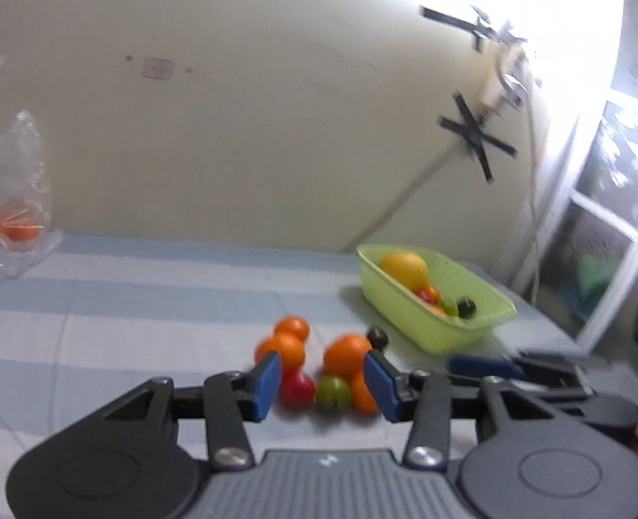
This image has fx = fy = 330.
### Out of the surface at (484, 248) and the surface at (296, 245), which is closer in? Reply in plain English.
The surface at (296, 245) is closest.

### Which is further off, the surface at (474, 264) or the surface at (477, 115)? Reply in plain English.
The surface at (474, 264) is the farther one.

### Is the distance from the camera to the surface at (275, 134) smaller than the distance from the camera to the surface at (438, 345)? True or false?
False

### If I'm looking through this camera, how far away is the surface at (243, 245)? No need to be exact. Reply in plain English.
It's about 46 cm away.

